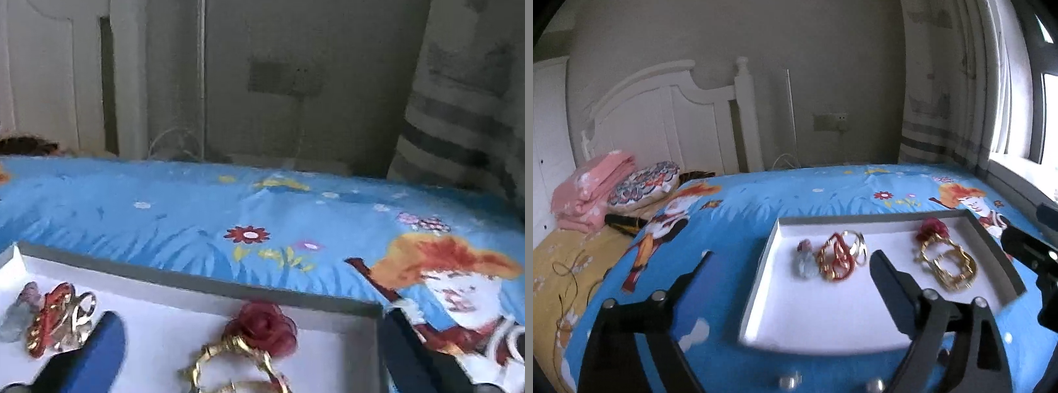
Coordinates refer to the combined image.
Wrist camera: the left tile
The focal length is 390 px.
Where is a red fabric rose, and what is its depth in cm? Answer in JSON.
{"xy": [265, 326], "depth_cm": 23.1}
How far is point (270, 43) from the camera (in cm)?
86.6
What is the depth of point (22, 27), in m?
0.869
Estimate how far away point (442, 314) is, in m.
0.276
